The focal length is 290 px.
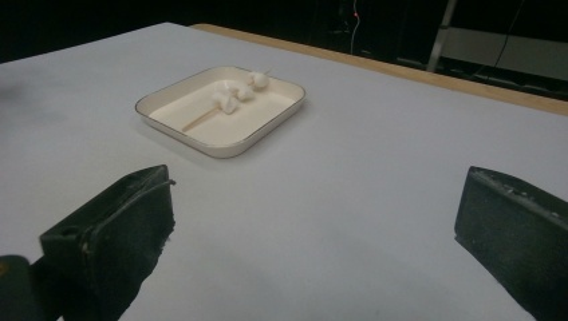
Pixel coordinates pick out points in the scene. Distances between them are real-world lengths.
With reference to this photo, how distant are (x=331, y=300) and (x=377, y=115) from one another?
0.221 meters

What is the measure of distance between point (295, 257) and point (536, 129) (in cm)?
29.6

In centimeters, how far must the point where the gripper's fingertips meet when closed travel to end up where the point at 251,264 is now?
10.0

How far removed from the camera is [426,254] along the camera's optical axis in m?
0.190

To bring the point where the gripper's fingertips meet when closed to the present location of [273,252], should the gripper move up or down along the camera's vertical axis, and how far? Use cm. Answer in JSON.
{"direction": "down", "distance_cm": 5.5}

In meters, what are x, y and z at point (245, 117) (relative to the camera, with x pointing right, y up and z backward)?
(-0.042, 0.048, -0.326)

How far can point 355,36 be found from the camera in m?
1.812

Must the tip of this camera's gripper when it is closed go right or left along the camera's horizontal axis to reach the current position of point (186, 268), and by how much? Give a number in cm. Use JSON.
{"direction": "left", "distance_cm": 7.0}

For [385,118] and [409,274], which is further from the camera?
[385,118]

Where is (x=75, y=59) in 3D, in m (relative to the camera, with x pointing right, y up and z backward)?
(-0.343, 0.166, -0.476)

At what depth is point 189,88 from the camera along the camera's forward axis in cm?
36.9

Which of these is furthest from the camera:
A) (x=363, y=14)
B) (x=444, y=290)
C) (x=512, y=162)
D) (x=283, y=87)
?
(x=363, y=14)

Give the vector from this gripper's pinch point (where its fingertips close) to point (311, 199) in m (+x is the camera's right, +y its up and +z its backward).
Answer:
(0.013, -0.025, -0.117)

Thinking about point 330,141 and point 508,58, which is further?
point 508,58

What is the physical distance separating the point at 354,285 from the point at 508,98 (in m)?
0.365

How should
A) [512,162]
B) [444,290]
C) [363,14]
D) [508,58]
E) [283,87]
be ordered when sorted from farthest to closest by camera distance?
[363,14], [508,58], [283,87], [512,162], [444,290]

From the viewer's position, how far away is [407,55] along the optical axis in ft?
5.461

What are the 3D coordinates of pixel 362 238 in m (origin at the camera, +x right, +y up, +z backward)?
(0.054, -0.054, -0.200)

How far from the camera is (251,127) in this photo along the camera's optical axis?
1.008ft

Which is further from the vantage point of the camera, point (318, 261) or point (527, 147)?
point (527, 147)

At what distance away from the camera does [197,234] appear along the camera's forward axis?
20.4 cm

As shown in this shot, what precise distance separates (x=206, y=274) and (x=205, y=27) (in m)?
0.667

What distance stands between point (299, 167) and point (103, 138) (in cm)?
20.5

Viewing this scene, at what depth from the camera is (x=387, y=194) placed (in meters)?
0.233

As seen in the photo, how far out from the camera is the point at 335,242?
19.8 centimetres

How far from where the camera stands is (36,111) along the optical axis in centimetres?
34.3

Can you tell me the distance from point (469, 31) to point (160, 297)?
1.730 m
